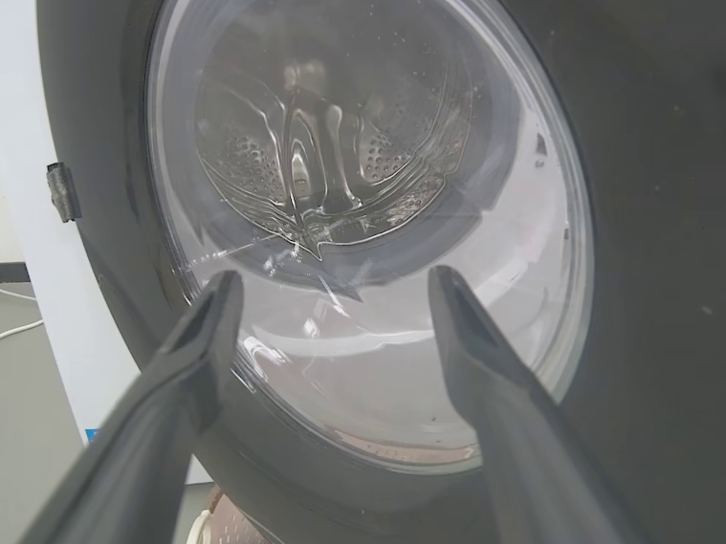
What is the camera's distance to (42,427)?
72.9 centimetres

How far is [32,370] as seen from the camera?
83.4 cm

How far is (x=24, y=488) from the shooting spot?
0.639m

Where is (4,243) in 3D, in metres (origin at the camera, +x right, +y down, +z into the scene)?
(-0.787, -0.062, 1.002)

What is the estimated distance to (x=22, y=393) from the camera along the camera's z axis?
0.786 m

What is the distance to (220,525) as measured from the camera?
485 millimetres

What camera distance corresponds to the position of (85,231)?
1.256 ft

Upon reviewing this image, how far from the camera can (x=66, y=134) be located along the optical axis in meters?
0.327

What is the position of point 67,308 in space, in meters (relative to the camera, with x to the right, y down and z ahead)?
(-0.295, 0.037, 0.463)

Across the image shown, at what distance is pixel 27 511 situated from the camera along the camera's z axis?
602 millimetres

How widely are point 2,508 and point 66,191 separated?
0.511m

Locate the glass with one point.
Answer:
(361, 206)
